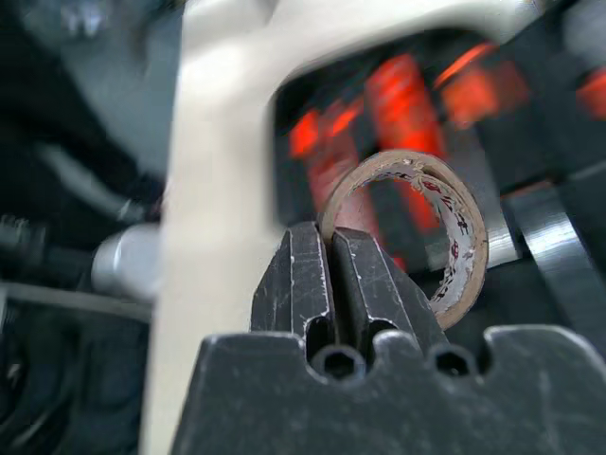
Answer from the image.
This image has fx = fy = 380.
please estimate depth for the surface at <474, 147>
18.6cm.
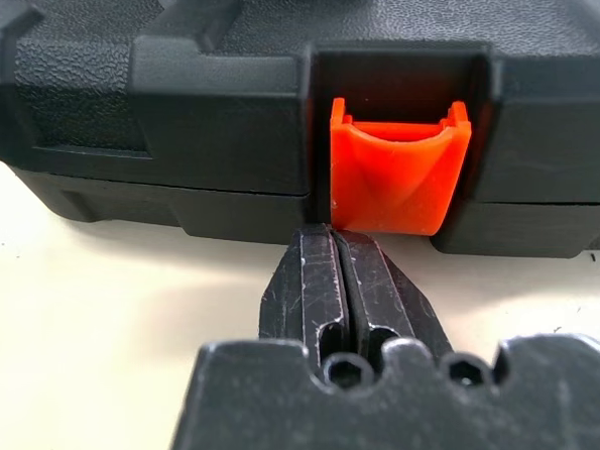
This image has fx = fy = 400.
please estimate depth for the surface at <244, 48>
8.2cm.
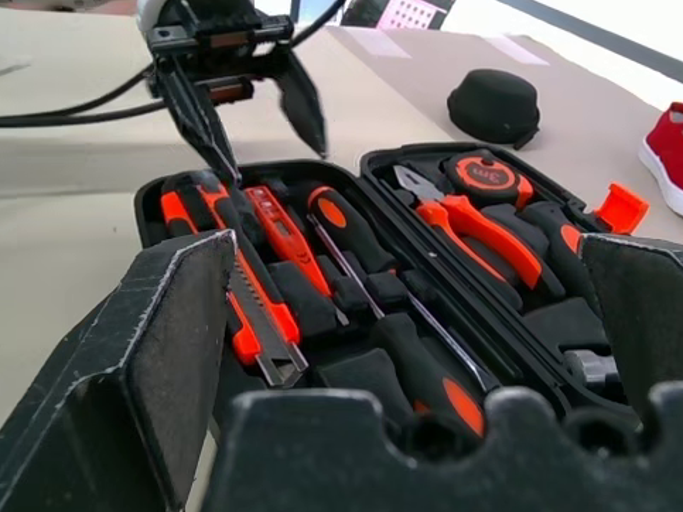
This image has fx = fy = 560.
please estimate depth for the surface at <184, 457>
7.3cm.
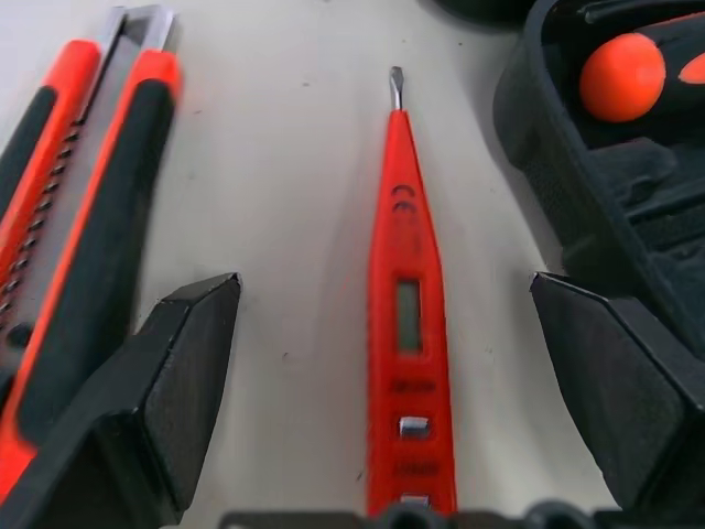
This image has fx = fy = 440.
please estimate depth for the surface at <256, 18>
13.5cm.
